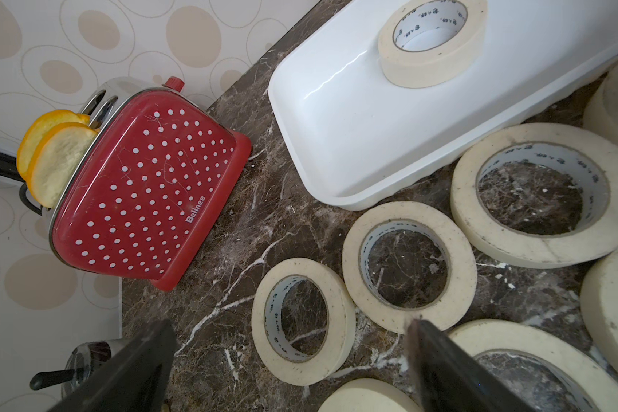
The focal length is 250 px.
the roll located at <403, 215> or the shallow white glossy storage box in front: the roll
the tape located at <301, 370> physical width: 12 centimetres
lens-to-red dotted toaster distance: 32 centimetres
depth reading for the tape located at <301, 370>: 24 centimetres
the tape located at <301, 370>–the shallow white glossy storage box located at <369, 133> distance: 27 centimetres
